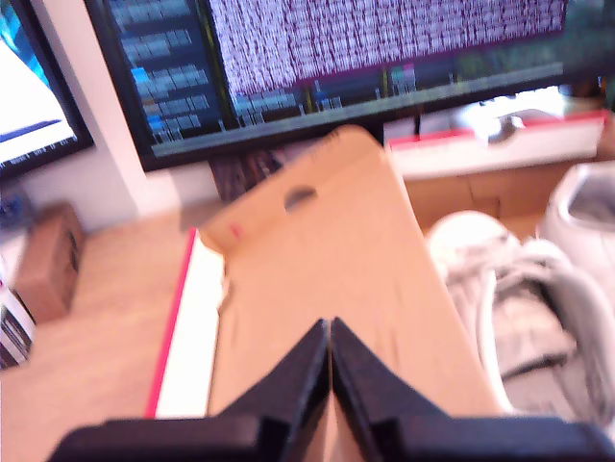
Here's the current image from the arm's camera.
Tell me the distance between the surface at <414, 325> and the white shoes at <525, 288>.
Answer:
0.120 m
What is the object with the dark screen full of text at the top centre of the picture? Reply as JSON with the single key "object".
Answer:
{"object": "monitor"}
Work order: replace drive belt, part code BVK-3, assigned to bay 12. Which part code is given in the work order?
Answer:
The part code is BVK-3.
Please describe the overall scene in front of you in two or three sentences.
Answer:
An open cardboard box with a red and white edge lies on a wood-coloured table, with pale shoes to its right. Behind it are screens, one of them showing text on a dark background. The view is rather blurry, and dark gripper fingers show at the bottom.
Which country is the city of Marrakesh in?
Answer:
Morocco
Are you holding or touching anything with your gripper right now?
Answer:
No, your gripper doesn't appear to be holding anything.
